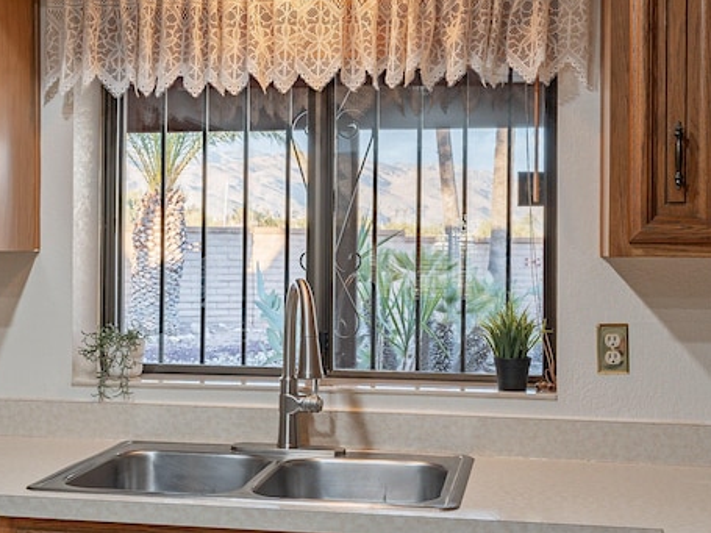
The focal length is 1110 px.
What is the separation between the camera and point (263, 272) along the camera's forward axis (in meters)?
2.95

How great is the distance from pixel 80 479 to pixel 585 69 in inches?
58.0

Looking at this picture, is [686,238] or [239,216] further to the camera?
[239,216]

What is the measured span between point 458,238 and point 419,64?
47 centimetres

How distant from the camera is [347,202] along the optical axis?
2.90m

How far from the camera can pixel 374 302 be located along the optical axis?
9.49ft

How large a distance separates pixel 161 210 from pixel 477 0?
39.7 inches

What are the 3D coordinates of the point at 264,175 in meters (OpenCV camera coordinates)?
(-0.24, -0.24, 2.95)

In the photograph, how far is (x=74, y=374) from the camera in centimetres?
285

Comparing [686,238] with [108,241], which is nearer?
[686,238]

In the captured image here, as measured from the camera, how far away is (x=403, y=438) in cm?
267

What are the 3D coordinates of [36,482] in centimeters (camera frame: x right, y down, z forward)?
(-66, 45, 228)

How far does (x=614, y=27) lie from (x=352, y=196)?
2.67 feet

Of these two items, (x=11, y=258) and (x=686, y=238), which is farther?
(x=11, y=258)

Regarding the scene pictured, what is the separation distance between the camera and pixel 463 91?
285cm

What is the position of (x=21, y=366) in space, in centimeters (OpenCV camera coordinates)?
(-87, 26, 285)

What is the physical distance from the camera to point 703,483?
2399 mm

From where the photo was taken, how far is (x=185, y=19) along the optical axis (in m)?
2.77

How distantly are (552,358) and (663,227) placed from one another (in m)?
0.58

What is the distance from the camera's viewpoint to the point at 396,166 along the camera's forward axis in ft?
9.48

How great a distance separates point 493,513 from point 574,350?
2.23 feet
